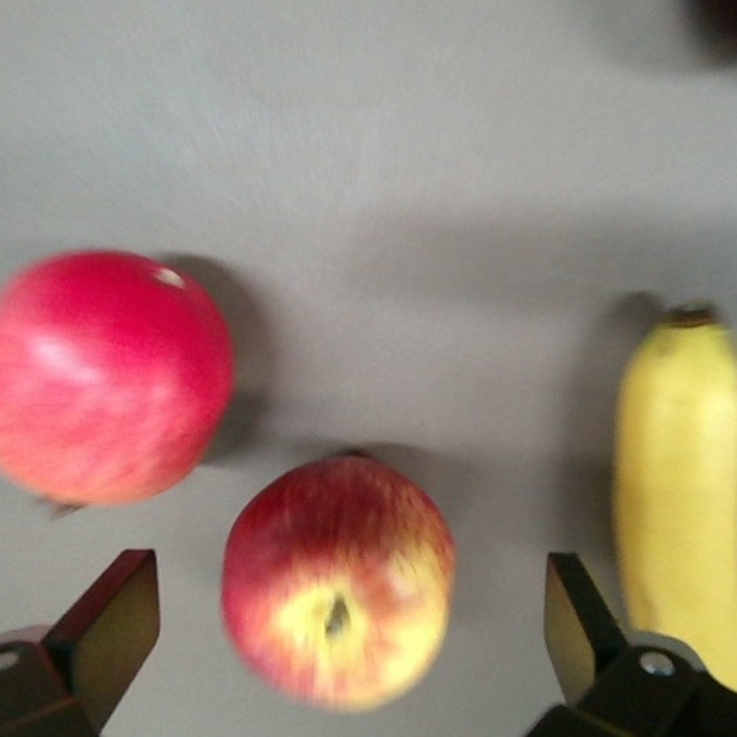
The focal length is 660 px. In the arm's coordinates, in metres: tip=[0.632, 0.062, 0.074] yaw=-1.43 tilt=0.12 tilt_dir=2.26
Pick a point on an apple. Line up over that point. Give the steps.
Apple: at (338, 579)
Spot straight below the gripper: (360, 556)
Offset right in the picture ≈ -0.007 m
Offset up in the picture ≈ -0.007 m
Picture right, in the arm's axes = (cos(yaw), sin(yaw)) = (cos(-1.43), sin(-1.43)) = (0.140, -0.990)
Picture up, in the arm's axes = (-sin(yaw), cos(yaw)) = (0.990, 0.140)
Move = offset right * picture right + offset up * picture up = -0.007 * (0.140, -0.990) + (-0.007) * (0.990, 0.140) = (-0.008, 0.006) m
New position = tip + move = (0.632, 0.062) + (-0.008, 0.006) = (0.624, 0.068) m
Distance to move = sqrt((-0.008)^2 + 0.006^2) = 0.010 m
Lined up before the move (within 0.02 m)? 0.010 < 0.02, so yes
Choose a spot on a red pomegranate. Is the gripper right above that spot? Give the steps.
Red pomegranate: at (101, 372)
Spot straight below the gripper: (360, 556)
Offset right in the picture ≈ -0.068 m
Offset up in the picture ≈ 0.052 m
Picture right, in the arm's axes = (cos(yaw), sin(yaw)) = (cos(-1.43), sin(-1.43)) = (0.140, -0.990)
Picture up, in the arm's axes = (-sin(yaw), cos(yaw)) = (0.990, 0.140)
Move = offset right * picture right + offset up * picture up = -0.068 * (0.140, -0.990) + 0.052 * (0.990, 0.140) = (0.042, 0.075) m
New position = tip + move = (0.632, 0.062) + (0.042, 0.075) = (0.674, 0.137) m
Distance to move = sqrt(0.042^2 + 0.075^2) = 0.086 m
Lined up (within 0.02 m)? 0.086 >= 0.02, so no
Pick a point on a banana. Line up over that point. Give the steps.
Banana: at (685, 503)
Spot straight below the gripper: (360, 556)
Offset right in the picture ≈ 0.094 m
Offset up in the picture ≈ 0.006 m
Picture right, in the arm's axes = (cos(yaw), sin(yaw)) = (cos(-1.43), sin(-1.43)) = (0.140, -0.990)
Picture up, in the arm's axes = (-sin(yaw), cos(yaw)) = (0.990, 0.140)
Move = offset right * picture right + offset up * picture up = 0.094 * (0.140, -0.990) + 0.006 * (0.990, 0.140) = (0.019, -0.092) m
New position = tip + move = (0.632, 0.062) + (0.019, -0.092) = (0.651, -0.030) m
Distance to move = sqrt(0.019^2 + (-0.092)^2) = 0.094 m
Lined up before the move (within 0.02 m)? 0.094 >= 0.02, so no
